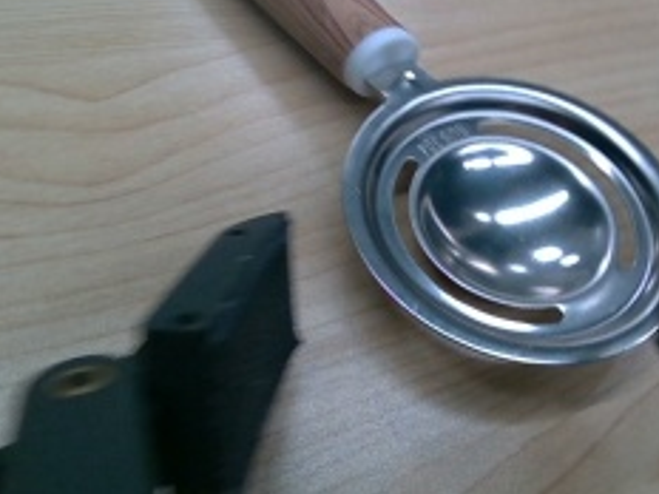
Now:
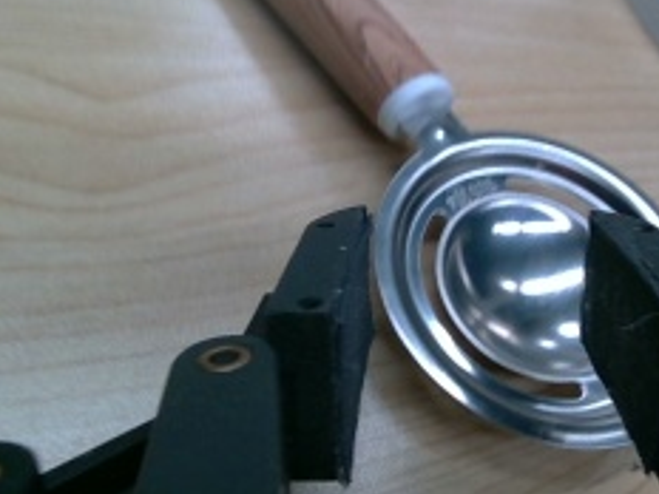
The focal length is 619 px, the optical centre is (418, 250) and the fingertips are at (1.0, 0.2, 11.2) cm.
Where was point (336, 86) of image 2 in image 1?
[308, 54]
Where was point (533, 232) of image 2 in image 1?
[505, 167]
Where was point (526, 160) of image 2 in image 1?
[497, 103]
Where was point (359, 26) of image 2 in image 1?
out of view
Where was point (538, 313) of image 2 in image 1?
[512, 242]
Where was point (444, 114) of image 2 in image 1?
[410, 65]
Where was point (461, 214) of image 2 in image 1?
[433, 160]
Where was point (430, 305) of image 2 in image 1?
[408, 251]
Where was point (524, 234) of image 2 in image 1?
[496, 169]
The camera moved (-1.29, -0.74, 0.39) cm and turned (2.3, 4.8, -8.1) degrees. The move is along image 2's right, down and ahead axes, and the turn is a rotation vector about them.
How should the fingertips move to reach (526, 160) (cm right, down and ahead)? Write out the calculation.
Same point in image 1: (497, 103)
Lens distortion: small
Corrected for the turn = (497, 103) rotated by (-2.3, -4.8, 8.1) degrees = (462, 139)
Disparity in x = 462 − 526 = -64 px
Pixels from centre = 462 − 418 = 44 px
Depth = (focal length × move right − pixels from centre × move ahead) ÷ disparity = (619 × (-1.29) − 44 × 0.39) ÷ (-64) = (-798.51 − 17.16) ÷ (-64) = -815.67 ÷ (-64) = 12.7 cm
Right of the camera = (x − centre x) × depth ÷ focal length = (526 − 418) × 12.7 ÷ 619 = 2.2 cm
Down from the camera = (y − centre y) × depth ÷ focal length = (160 − 250) × 12.7 ÷ 619 = -1.8 cm
Offset = (right, down, depth) − fingertips = (2.2, -1.8, 12.7) − (1.0, 0.2, 11.2) = (1.2, -2.0, 1.5) cm
Between the fingers? no
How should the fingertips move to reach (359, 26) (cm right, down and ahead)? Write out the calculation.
Same point in image 1: out of view, so can't triangulate
Depth by eye ≈ 14.2 cm
Right of the camera = (x − centre x) × depth ÷ focal length = (359 − 418) × 14.2 ÷ 619 = -1.4 cm
Down from the camera = (y − centre y) × depth ÷ focal length = (26 − 250) × 14.2 ÷ 619 = -5.1 cm
Offset = (right, down, depth) − fingertips = (-1.4, -5.1, 14.2) − (1.0, 0.2, 11.2) = (-2.4, -5.3, 3.0) cm
Between the fingers? no
